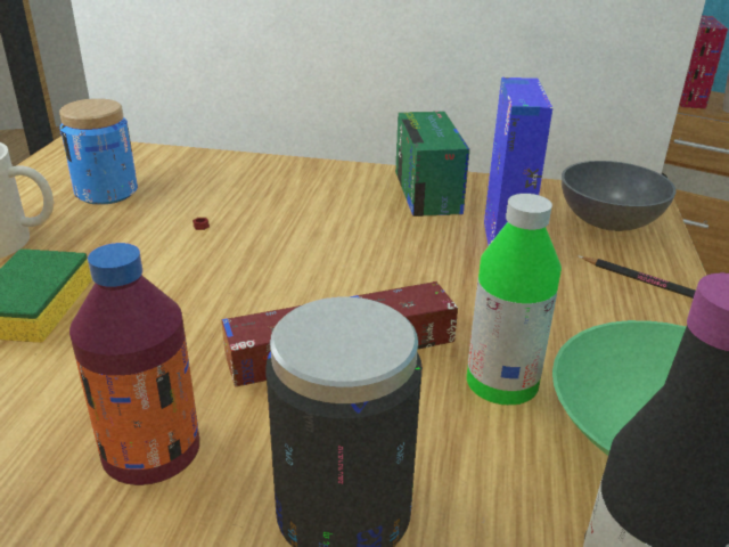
<question>how far the jar at x=98, y=150 from the bowl at x=619, y=190
Give it in centimetres. No need to be exact.</question>
<answer>about 61 centimetres</answer>
<question>farther from camera: point x=703, y=128 than the box at x=516, y=147? (yes/no)</question>
<answer>yes</answer>
<question>Compute the depth of the bowl at x=619, y=190 in camera coordinates. Give it in centimetres. No need to be exact.</question>
<answer>about 86 centimetres</answer>
<question>From where this photo was taken, how far away is the jar at x=98, y=150? Give it in centimetres. No need to be exact.</question>
<answer>about 80 centimetres</answer>
<question>depth of the bottle at x=514, y=305
Give it in centimetres. No need to be exact.</question>
<answer>about 51 centimetres</answer>
<question>Give me the direct distance from point x=107, y=397 to the box at x=516, y=147. Give it in centimetres. No need to be exact.</question>
<answer>about 43 centimetres</answer>
